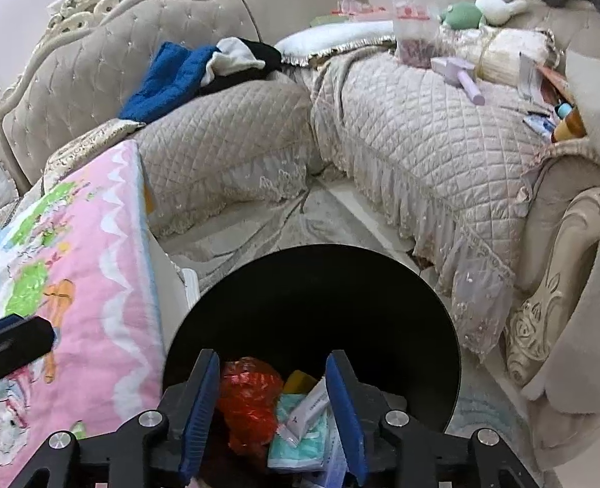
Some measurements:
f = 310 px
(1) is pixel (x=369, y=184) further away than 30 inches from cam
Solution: yes
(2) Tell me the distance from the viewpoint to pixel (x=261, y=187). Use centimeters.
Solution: 112.2
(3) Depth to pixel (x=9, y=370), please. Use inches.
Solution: 3.2
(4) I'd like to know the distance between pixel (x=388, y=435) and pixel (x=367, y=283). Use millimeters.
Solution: 179
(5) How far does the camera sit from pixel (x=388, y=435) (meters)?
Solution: 0.067
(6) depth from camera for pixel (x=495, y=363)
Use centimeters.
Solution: 56.4
